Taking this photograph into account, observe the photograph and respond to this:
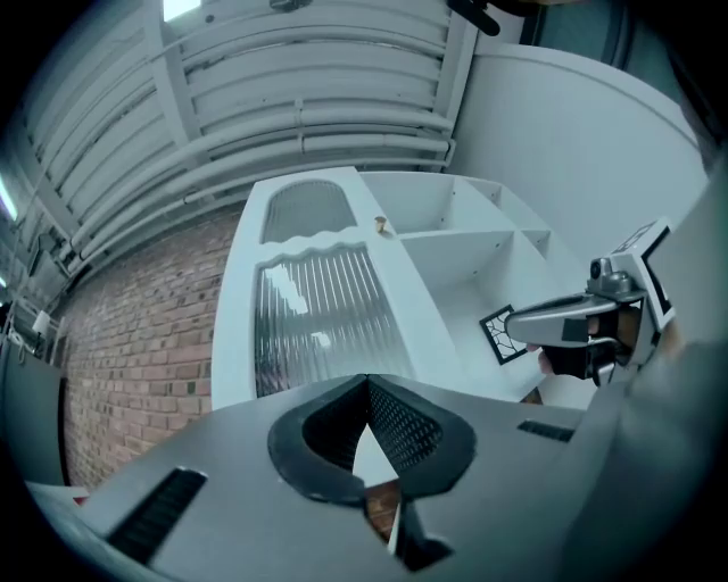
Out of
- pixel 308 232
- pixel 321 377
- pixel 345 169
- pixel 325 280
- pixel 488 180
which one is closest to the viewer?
pixel 321 377

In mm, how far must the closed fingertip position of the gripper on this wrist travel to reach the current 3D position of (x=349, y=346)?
89

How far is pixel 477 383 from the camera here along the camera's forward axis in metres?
0.391

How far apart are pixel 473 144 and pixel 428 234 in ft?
4.232

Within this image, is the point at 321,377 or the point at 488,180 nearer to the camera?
the point at 321,377

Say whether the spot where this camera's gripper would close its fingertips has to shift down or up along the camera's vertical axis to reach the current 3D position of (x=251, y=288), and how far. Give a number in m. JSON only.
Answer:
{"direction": "up", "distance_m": 0.057}

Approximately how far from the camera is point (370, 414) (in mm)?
95

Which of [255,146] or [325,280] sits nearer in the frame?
[325,280]

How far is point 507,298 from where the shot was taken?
44.8 cm

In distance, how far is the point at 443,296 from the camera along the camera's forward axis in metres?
0.534

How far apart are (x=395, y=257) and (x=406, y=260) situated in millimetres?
18

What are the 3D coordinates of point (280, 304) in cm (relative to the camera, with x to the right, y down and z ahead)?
(-11.4, 1.8, 21.8)

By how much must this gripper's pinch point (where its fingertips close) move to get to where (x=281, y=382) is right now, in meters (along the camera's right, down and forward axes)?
(-0.101, 0.049, 0.057)

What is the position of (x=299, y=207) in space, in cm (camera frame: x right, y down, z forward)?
(-13.9, -17.8, 33.3)

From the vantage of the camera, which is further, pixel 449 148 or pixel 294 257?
pixel 449 148

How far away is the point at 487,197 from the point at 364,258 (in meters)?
0.765

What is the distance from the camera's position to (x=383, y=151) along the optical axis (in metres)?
0.956

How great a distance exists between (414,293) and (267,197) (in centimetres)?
39.7

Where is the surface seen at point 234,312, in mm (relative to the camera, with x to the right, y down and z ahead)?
(-176, 29, 199)

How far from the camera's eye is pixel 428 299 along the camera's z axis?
0.223 metres

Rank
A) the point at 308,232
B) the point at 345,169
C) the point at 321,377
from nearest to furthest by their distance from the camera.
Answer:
the point at 321,377, the point at 308,232, the point at 345,169

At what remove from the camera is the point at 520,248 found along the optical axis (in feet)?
1.240

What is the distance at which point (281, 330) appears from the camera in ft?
0.653

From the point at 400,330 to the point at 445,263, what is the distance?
0.307 metres

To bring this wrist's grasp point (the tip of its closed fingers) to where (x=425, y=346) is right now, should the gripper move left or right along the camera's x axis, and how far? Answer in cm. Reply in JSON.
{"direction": "right", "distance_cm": 6.3}

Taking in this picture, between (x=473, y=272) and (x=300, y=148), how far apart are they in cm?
105.2

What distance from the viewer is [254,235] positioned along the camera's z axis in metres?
0.276
